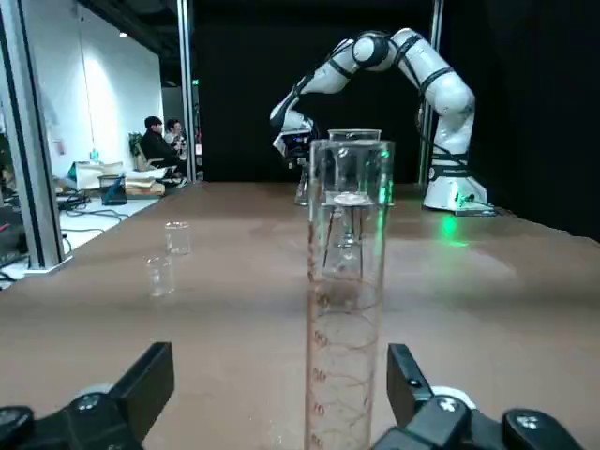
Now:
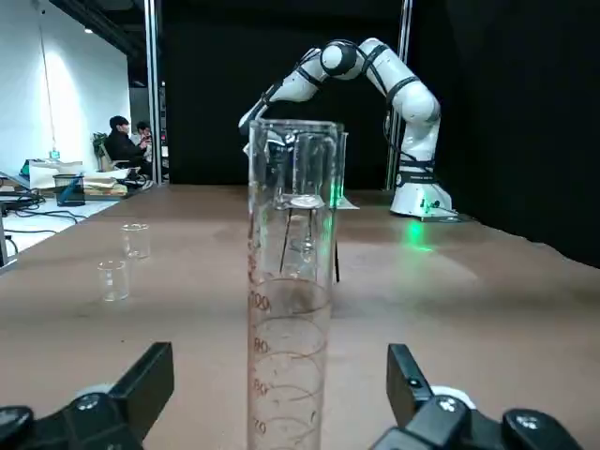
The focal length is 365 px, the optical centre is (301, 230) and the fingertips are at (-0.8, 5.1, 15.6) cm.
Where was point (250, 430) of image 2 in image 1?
[309, 413]
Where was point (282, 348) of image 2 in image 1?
[338, 340]
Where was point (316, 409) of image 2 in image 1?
[368, 395]
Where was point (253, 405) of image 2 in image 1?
[312, 391]
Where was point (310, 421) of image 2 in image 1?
[363, 406]
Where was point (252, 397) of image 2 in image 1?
[311, 384]
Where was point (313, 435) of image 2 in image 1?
[365, 418]
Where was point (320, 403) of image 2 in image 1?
[370, 390]
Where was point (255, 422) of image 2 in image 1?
[314, 405]
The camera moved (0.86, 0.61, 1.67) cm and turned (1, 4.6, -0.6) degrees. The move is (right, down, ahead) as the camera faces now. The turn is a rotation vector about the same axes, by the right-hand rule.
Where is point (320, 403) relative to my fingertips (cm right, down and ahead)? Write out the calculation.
Match in image 1: (370, 390)
Lens distortion: small
Corrected for the turn = (370, 390) rotated by (-1, -4.6, 0.6) degrees = (339, 396)
Parallax in x = 339 − 320 = 19 px
Pixels from centre = 339 − 301 = 38 px
Depth = (focal length × move right − pixels from centre × move ahead) / parallax = (365 × 0.86 − 38 × 1.67) / 19 = (313.9 − 63.46) / 19 = 250.44 / 19 = 13.2 cm
Right of the camera = (x − centre x) × depth / focal length = (320 − 301) × 13.2 / 365 = 0.7 cm
Down from the camera = (y − centre y) × depth / focal length = (403 − 230) × 13.2 / 365 = 6.3 cm
From the fingertips = (right, down, depth) − fingertips = (0.7, 6.3, 13.2) − (-0.8, 5.1, 15.6) = (1.5, 1.2, -2.4) cm
Would closing now pinch that exact spot? maybe
